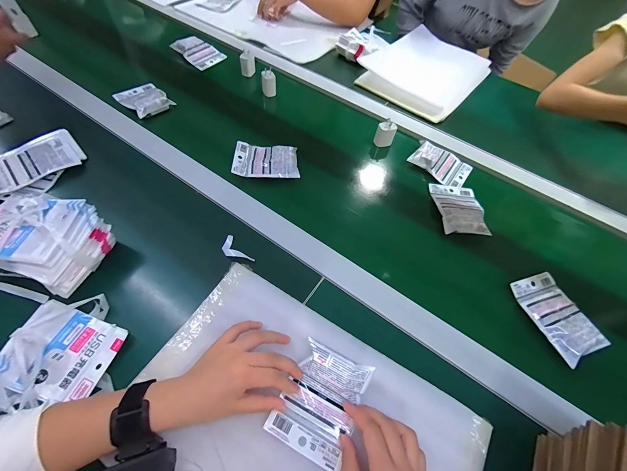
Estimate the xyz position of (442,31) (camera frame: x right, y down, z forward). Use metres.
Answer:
(0.436, -0.688, 0.942)

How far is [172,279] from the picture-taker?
0.442m

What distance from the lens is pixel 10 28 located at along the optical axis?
1.841 ft

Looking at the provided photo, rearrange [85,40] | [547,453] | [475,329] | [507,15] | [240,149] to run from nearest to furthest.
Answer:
[547,453], [475,329], [240,149], [507,15], [85,40]

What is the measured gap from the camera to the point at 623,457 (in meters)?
0.261

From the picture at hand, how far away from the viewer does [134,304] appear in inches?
16.31

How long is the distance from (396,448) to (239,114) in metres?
1.027

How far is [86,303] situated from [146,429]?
0.668ft

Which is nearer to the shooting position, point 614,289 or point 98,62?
point 614,289

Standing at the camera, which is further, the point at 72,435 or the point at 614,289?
the point at 614,289

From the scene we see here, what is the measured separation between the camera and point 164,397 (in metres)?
0.305

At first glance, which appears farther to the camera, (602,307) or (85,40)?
(85,40)

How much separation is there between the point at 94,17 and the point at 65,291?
122.7cm

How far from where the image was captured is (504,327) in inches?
19.03

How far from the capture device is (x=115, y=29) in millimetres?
1141

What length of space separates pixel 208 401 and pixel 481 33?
48.97 inches

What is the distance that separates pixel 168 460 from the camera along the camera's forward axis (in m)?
0.296

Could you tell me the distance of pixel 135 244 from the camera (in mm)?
578

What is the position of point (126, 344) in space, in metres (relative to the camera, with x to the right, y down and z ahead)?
(-0.256, 0.150, 0.382)

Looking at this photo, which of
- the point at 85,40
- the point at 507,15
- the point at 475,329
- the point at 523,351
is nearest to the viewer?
the point at 523,351

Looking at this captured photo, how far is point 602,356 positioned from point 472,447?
0.721 m

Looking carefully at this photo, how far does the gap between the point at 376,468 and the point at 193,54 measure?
0.976 meters

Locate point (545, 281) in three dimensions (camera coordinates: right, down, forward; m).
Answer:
(0.403, 0.080, 0.486)
